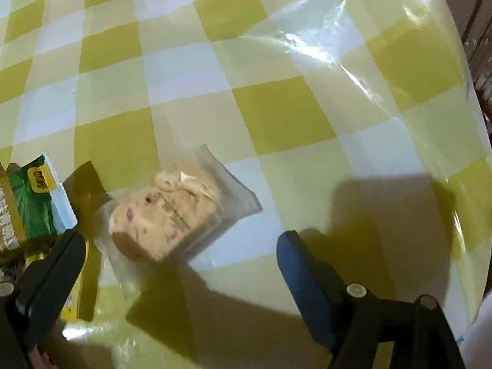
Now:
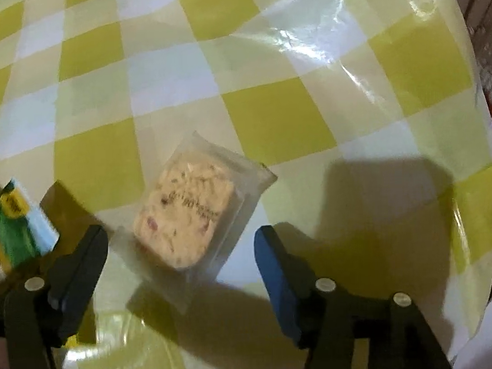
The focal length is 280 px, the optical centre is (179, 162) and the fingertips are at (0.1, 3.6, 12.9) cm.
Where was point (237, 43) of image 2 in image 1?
[246, 44]
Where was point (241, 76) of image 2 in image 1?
[249, 74]
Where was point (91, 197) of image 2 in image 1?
[110, 177]
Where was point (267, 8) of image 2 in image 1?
[274, 13]
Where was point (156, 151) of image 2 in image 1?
[171, 137]
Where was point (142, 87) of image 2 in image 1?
[158, 81]
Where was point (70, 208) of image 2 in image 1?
[92, 188]
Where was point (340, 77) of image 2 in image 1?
[340, 76]
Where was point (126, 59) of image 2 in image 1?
[143, 55]
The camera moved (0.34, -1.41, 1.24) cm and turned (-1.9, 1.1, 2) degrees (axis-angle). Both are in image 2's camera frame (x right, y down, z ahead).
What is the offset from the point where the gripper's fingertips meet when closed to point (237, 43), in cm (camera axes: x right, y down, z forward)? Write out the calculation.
In image 1: (246, 44)
Lens distortion: too large to triangulate
Estimated depth ≈ 18.4 cm
Right of the camera ≈ 4.1 cm
Down from the camera ≈ -8.5 cm
Offset = (right, down, depth) − fingertips = (4.1, -8.5, 18.4) − (0.1, 3.6, 12.9) = (4.0, -12.1, 5.5) cm
Between the fingers? no
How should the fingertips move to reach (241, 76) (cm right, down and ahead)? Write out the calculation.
In image 1: (249, 74)
Lens distortion: too large to triangulate
Estimated depth ≈ 17.1 cm
Right of the camera ≈ 4.0 cm
Down from the camera ≈ -5.5 cm
Offset = (right, down, depth) − fingertips = (4.0, -5.5, 17.1) − (0.1, 3.6, 12.9) = (3.9, -9.1, 4.2) cm
Between the fingers? no
